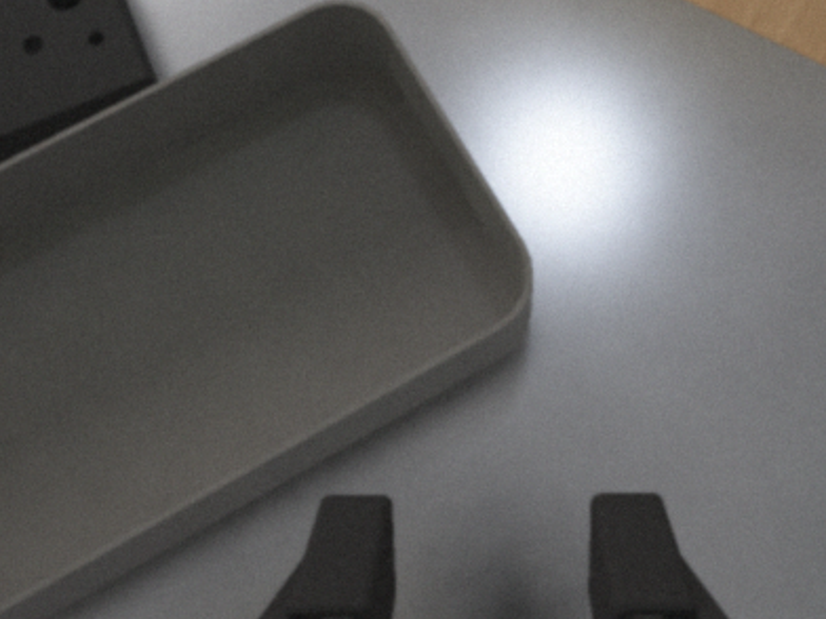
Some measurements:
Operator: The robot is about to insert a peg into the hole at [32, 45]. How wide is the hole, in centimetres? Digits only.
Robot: 0.7
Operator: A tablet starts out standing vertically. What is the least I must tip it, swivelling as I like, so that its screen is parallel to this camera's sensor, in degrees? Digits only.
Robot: 75
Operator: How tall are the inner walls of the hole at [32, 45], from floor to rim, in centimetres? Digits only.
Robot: 0.3
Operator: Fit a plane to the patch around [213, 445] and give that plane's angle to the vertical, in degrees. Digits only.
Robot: 90
